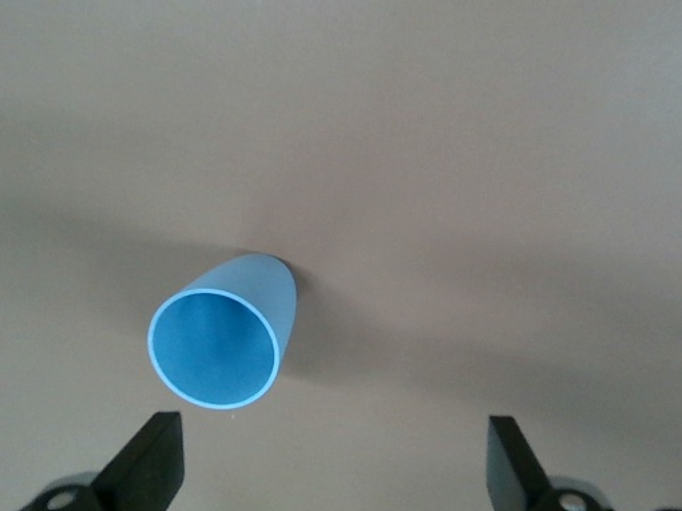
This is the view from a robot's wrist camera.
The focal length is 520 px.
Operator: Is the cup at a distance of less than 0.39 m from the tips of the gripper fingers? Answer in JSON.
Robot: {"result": true}
